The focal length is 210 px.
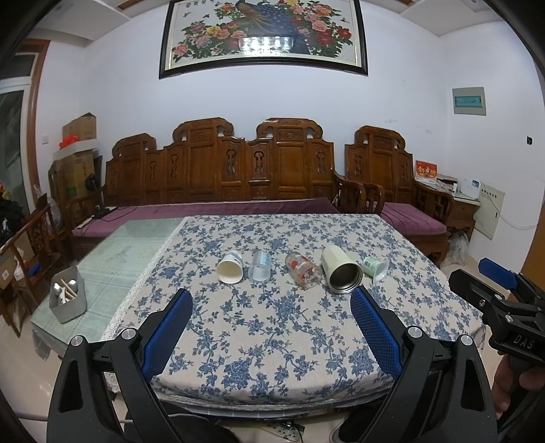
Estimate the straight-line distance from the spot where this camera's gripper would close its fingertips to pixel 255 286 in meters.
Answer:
0.420

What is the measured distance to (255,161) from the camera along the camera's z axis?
61.44 inches

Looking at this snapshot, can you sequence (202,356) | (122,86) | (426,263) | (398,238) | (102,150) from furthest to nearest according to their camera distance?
(102,150) > (122,86) > (398,238) > (426,263) > (202,356)

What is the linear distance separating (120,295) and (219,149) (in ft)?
4.449

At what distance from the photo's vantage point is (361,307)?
0.325 ft

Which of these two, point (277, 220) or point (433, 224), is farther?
point (433, 224)

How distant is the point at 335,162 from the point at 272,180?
554mm

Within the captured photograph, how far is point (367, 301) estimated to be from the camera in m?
0.097

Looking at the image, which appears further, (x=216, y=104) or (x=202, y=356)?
(x=216, y=104)

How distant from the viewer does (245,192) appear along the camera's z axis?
1599mm

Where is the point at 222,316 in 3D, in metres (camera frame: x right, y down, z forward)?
(-0.112, 0.188, 0.430)

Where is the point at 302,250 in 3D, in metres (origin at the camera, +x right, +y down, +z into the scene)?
(0.100, 0.063, 0.697)

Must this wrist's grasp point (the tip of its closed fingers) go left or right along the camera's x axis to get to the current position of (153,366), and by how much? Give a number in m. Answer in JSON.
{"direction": "left", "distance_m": 0.047}

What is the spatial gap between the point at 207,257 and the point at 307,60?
66.67 inches

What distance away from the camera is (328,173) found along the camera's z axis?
1583 mm

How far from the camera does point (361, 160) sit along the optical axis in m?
1.566

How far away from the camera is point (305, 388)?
0.280 metres

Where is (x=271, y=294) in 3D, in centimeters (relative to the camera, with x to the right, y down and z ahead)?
(-0.2, 15.4, 50.3)

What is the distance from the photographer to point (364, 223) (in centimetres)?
91.7

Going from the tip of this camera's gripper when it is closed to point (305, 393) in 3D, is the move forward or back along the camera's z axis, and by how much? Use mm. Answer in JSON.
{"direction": "forward", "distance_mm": 150}

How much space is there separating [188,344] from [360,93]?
1.981 meters

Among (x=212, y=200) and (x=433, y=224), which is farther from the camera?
(x=212, y=200)

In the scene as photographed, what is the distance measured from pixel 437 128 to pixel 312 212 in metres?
1.705

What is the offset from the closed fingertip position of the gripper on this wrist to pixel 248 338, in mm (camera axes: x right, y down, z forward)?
(-48, 179, 249)

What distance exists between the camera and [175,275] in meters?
0.559

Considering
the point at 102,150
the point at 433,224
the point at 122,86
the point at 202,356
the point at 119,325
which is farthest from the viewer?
the point at 102,150

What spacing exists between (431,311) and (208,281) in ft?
1.993
